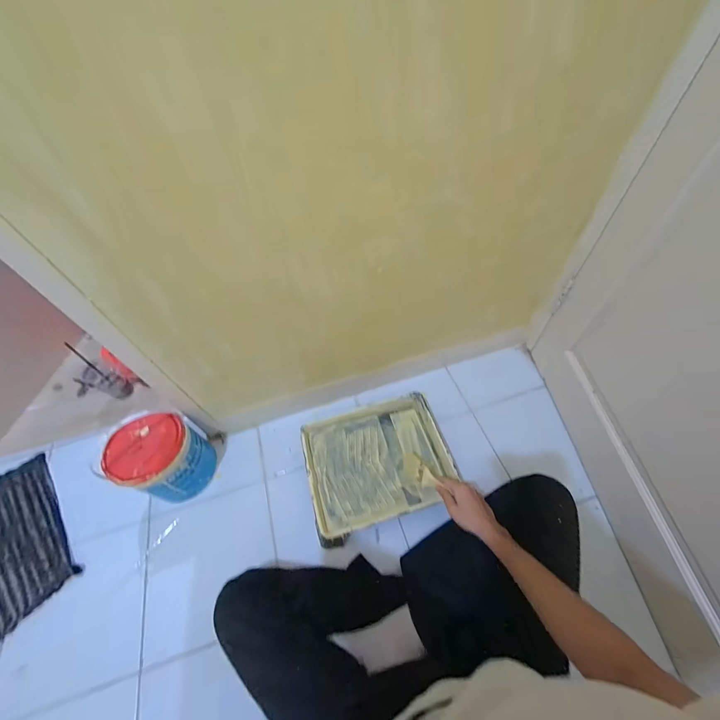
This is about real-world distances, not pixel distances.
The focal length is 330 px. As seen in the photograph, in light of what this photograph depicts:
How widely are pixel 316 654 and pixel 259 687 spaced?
10.4 centimetres

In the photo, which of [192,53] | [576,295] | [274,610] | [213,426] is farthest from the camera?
[213,426]

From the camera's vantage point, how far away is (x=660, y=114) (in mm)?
525

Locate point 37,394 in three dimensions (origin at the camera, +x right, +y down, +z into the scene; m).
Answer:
(-0.995, 0.107, 1.004)

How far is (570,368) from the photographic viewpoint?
81.4cm

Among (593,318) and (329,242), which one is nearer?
(329,242)

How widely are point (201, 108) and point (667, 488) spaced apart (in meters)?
0.913

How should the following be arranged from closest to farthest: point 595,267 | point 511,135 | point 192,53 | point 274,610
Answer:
point 192,53, point 511,135, point 274,610, point 595,267

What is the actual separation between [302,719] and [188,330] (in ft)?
2.303

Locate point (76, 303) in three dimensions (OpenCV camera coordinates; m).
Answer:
(-0.439, -0.087, 0.503)

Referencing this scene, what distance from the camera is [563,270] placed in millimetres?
773

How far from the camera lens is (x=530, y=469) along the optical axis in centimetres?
89.7

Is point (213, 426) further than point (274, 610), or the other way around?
point (213, 426)

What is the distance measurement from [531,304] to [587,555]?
1.980 ft

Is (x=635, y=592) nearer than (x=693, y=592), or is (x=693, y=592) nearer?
(x=693, y=592)

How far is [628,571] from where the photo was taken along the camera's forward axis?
677 mm

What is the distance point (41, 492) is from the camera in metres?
0.878

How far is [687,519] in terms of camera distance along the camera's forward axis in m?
0.542

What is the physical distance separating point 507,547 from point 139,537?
0.825 metres

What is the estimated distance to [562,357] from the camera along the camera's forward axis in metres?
0.840

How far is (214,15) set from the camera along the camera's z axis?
1.033 feet

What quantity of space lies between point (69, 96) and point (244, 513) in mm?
811

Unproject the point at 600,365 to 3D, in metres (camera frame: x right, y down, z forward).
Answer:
(0.530, 0.011, 0.715)
